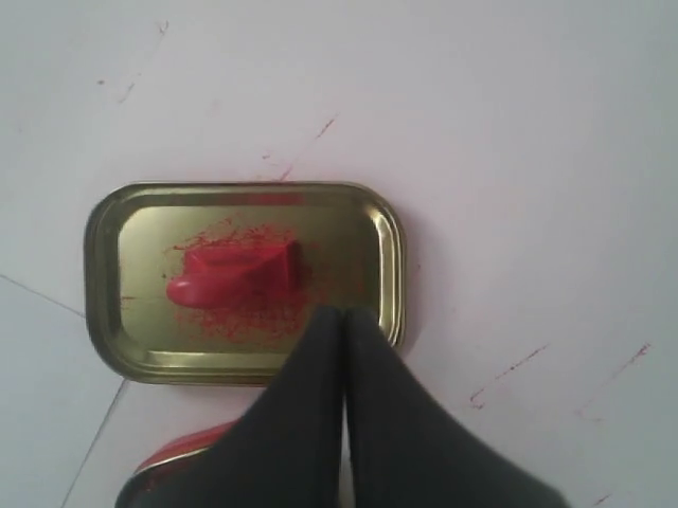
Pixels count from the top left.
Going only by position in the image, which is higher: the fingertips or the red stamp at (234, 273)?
the red stamp at (234, 273)
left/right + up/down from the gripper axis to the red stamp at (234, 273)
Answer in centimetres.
left: 4.2 cm / down: 2.3 cm
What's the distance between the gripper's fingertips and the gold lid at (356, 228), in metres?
~0.101 m
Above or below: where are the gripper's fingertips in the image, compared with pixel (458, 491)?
above
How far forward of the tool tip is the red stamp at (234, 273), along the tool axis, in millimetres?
~100 mm
